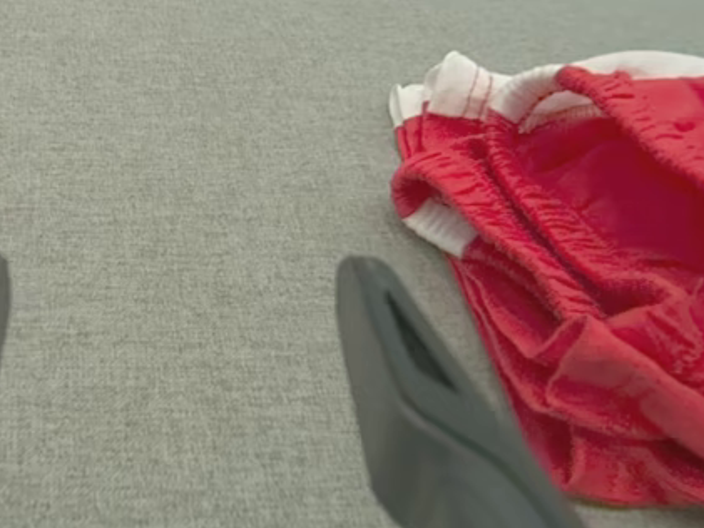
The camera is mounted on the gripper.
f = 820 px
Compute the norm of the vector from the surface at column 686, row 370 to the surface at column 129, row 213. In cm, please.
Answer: Approx. 13.9 centimeters.
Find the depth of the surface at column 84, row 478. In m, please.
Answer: Approx. 0.165 meters.
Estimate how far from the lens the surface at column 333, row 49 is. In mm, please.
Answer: Approx. 328 millimeters.
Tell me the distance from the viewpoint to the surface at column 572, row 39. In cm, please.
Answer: Approx. 38.5 centimeters.
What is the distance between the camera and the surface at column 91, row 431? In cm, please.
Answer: Approx. 17.3 centimeters.
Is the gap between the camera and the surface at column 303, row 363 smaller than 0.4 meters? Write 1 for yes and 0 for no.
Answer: 1
